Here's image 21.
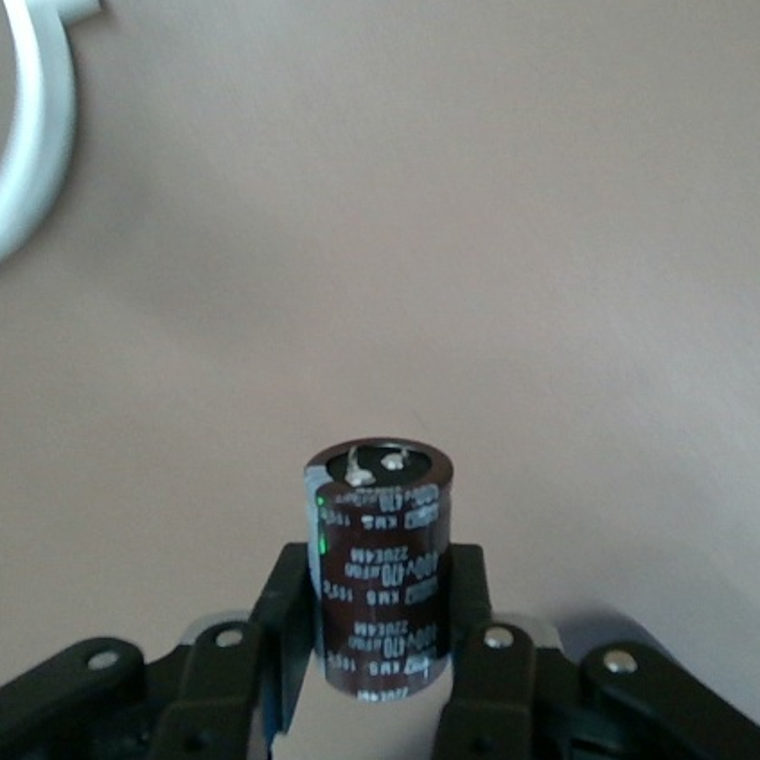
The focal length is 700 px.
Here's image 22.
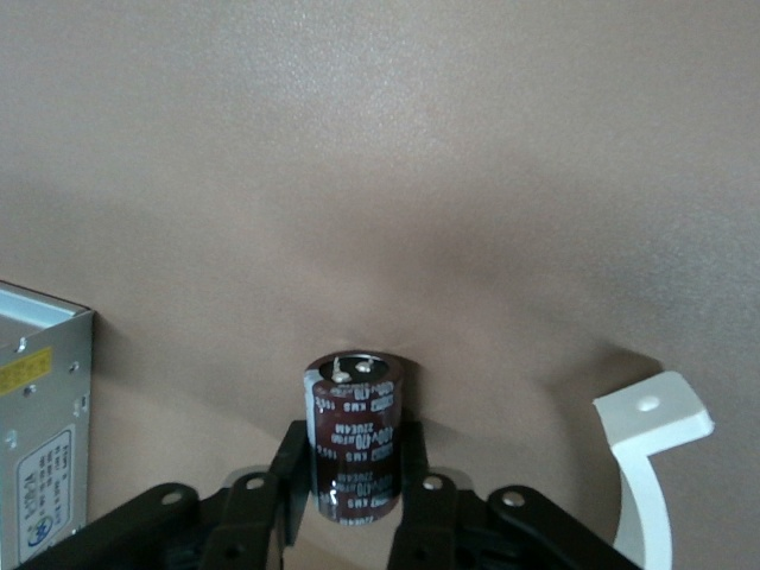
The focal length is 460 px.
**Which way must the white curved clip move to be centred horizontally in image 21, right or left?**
right

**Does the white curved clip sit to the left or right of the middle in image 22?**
right

